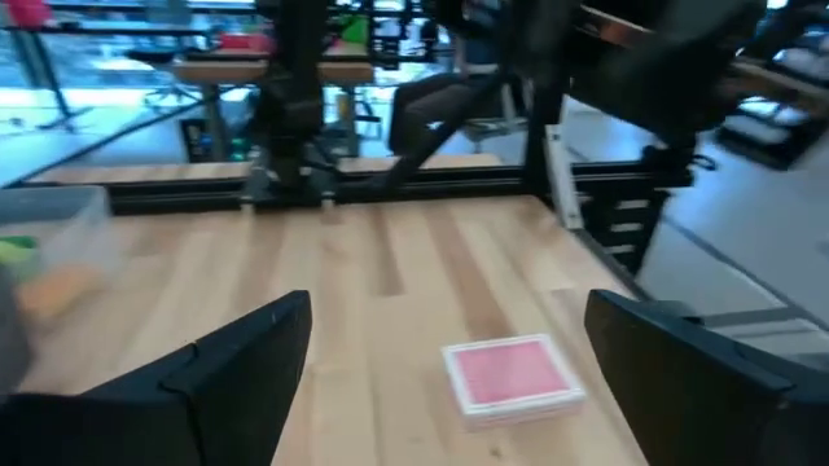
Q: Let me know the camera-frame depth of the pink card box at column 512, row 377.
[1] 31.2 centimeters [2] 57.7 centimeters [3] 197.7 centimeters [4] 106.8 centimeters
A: 1
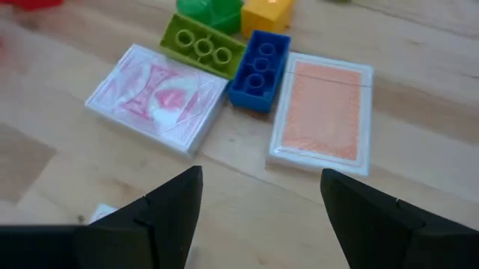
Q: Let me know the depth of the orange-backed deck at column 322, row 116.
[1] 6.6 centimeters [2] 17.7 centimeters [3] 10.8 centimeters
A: 2
